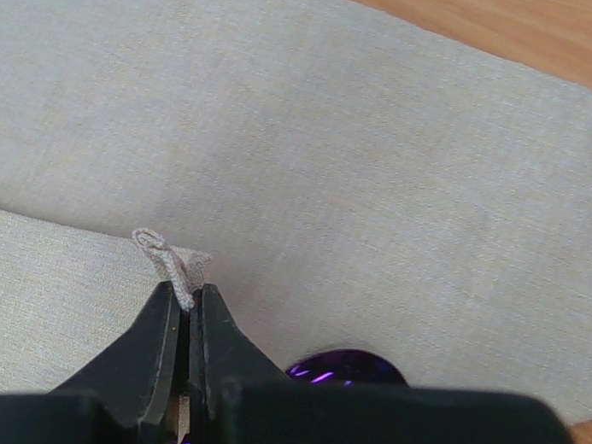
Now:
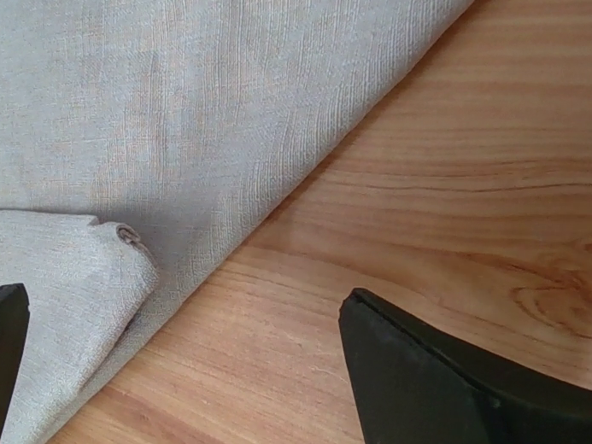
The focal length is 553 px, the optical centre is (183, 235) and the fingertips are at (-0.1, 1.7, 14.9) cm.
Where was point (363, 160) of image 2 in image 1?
out of view
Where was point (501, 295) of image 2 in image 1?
out of view
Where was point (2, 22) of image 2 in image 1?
[310, 76]
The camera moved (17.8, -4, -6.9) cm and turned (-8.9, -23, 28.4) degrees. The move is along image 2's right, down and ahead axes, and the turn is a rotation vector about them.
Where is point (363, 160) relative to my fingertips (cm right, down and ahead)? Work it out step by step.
In image 1: out of view, so can't triangulate
Estimated depth ≈ 17.7 cm
Right of the camera = (x - centre x) × depth / focal length = (363 - 183) × 17.7 / 553 = 5.8 cm
Down from the camera = (y - centre y) × depth / focal length = (160 - 235) × 17.7 / 553 = -2.4 cm
Offset = (right, down, depth) - fingertips = (5.8, -2.4, 17.7) - (-0.1, 1.7, 14.9) = (5.9, -4.1, 2.8) cm
Would the fingertips close on that exact spot? no
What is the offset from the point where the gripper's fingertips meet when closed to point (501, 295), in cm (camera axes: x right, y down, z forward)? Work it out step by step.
In image 1: out of view, so can't triangulate
Estimated depth ≈ 15.7 cm
Right of the camera = (x - centre x) × depth / focal length = (501 - 183) × 15.7 / 553 = 9.0 cm
Down from the camera = (y - centre y) × depth / focal length = (295 - 235) × 15.7 / 553 = 1.7 cm
Offset = (right, down, depth) - fingertips = (9.0, 1.7, 15.7) - (-0.1, 1.7, 14.9) = (9.1, 0.0, 0.8) cm
Would the fingertips close on that exact spot? no
